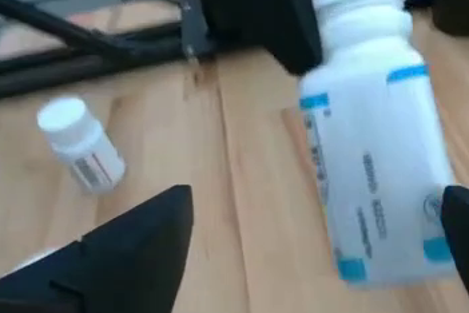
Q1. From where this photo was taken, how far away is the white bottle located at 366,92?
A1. That's 4.6 in.

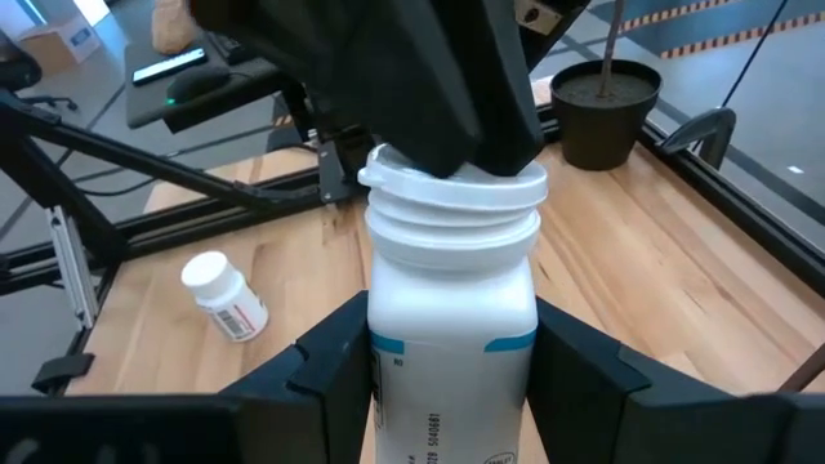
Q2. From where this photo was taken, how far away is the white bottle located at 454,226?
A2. That's 3.0 in.

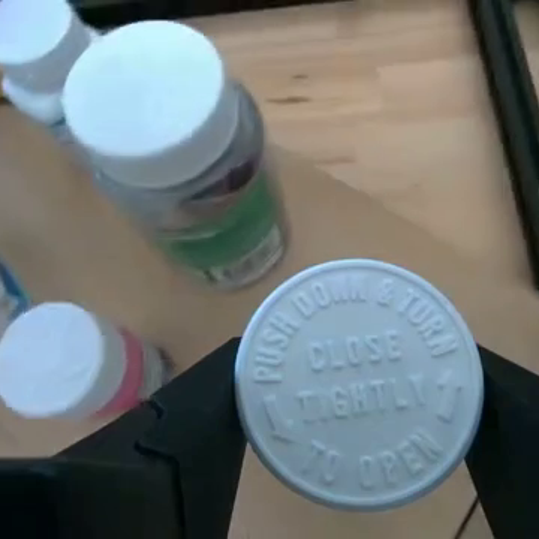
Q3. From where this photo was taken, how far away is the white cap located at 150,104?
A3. That's 5.5 in.

